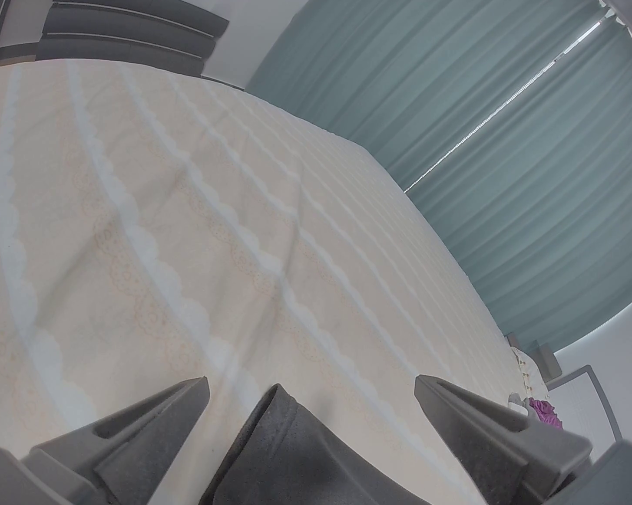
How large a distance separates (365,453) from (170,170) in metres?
0.282

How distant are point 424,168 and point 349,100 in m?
0.741

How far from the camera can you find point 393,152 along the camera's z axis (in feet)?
4.692

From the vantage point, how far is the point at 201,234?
15.7cm

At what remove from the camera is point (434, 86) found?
1190mm

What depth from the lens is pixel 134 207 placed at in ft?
0.424

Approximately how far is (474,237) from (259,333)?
1.565 meters

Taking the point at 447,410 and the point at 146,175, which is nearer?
the point at 447,410

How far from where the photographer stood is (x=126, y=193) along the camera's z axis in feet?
0.426

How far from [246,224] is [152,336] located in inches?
4.79

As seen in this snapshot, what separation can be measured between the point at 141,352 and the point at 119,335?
14 millimetres

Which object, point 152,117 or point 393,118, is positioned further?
point 393,118

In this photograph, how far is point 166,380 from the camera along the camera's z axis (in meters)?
0.088

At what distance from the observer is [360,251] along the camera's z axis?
314mm

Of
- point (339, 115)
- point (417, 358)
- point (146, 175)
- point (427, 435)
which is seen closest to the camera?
point (146, 175)

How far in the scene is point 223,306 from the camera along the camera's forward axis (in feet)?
0.443

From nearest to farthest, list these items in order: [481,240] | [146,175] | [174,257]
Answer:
1. [174,257]
2. [146,175]
3. [481,240]

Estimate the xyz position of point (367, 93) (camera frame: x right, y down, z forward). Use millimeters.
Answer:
(364, -1137, 1418)

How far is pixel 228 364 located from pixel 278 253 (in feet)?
0.345

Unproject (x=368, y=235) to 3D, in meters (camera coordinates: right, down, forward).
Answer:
(0.086, -0.029, 0.367)

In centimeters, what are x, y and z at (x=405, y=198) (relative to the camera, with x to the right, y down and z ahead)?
(39.7, -24.4, 96.8)

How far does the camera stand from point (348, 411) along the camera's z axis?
14.5 cm

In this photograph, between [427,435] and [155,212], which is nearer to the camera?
[155,212]
